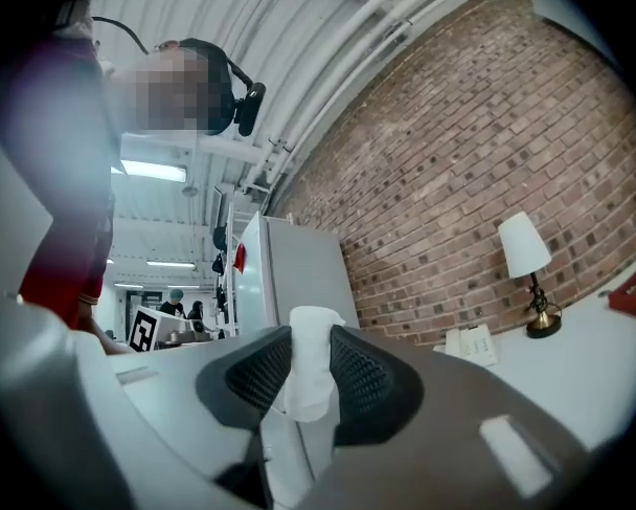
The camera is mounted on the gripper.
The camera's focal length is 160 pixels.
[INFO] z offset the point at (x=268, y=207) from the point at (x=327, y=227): 0.99 metres
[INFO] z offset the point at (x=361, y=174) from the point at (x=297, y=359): 0.89 metres
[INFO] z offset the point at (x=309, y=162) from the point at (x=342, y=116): 0.39 metres
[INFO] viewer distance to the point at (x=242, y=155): 1.52 metres
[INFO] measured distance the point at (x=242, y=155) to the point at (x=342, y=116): 1.16 metres
